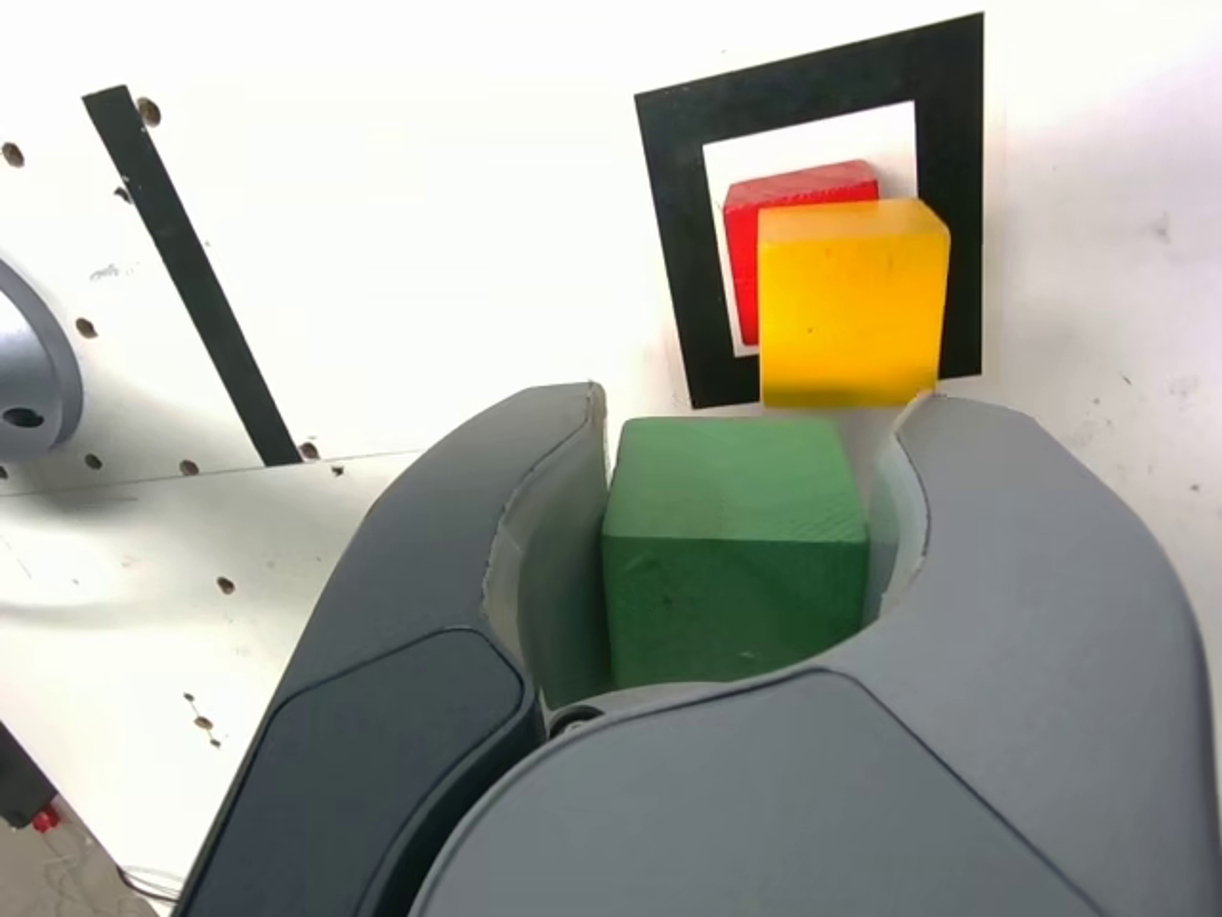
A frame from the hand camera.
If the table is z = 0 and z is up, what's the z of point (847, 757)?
0.21 meters
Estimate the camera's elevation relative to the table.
0.25 meters
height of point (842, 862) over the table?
0.21 meters
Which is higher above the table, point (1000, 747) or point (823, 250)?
Point (1000, 747)
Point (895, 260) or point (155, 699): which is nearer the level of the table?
Point (155, 699)
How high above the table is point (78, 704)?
0.00 meters
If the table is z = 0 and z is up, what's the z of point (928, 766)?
0.21 meters
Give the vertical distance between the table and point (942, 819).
0.21 meters
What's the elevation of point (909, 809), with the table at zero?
0.21 meters
